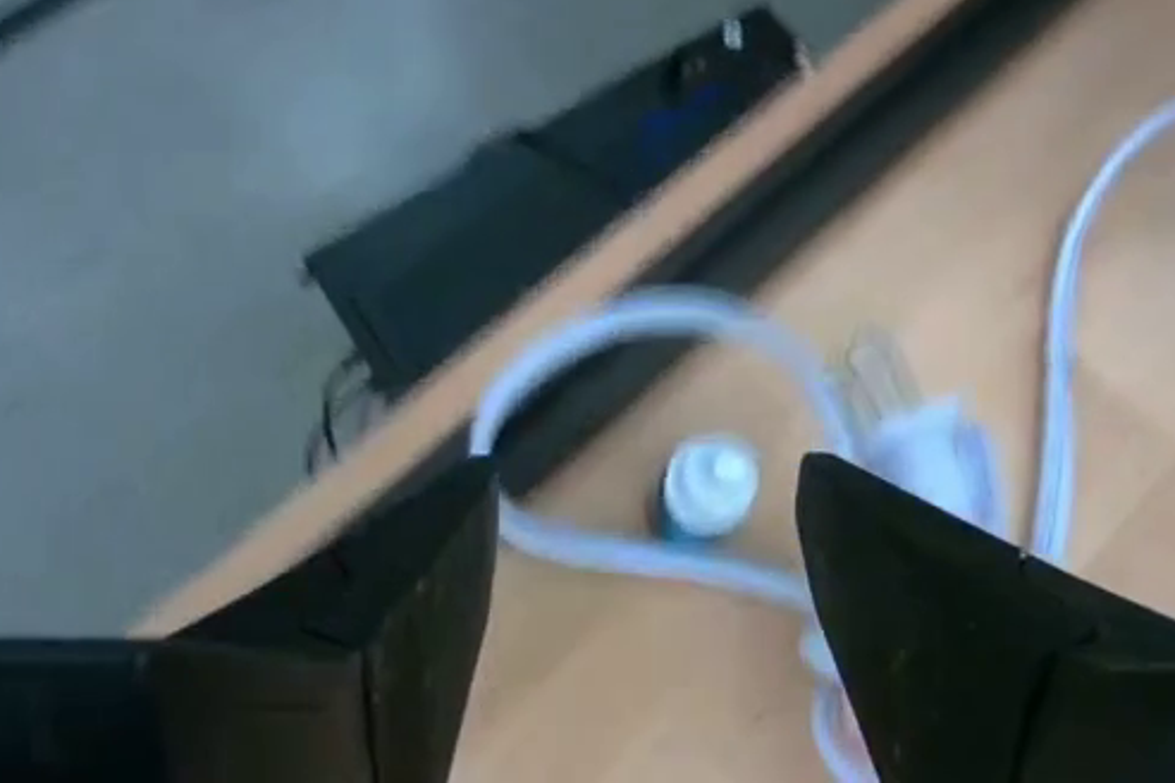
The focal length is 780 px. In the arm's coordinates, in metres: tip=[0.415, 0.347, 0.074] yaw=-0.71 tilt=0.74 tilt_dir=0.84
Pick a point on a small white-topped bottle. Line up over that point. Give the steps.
Small white-topped bottle: pixel (705, 490)
Going straight down, the gripper lands at: (623, 566)
Gap right in the image ~ 0.014 m
Gap up in the image ~ 0.011 m
Image right, in the arm's axes = (cos(yaw), sin(yaw)) = (cos(-0.71), sin(-0.71)) = (0.758, -0.652)
Image up, in the arm's axes = (-sin(yaw), cos(yaw)) = (0.652, 0.758)
Move = gap right * image right + gap up * image up = 0.014 * (0.758, -0.652) + 0.011 * (0.652, 0.758) = (0.018, -0.001) m
Target = tip + move = (0.415, 0.347) + (0.018, -0.001) = (0.433, 0.346) m
Distance to move = sqrt(0.018**2 + (-0.001)**2) = 0.018 m
Lined up before the move (within 0.02 m)? 0.018 < 0.02, so yes
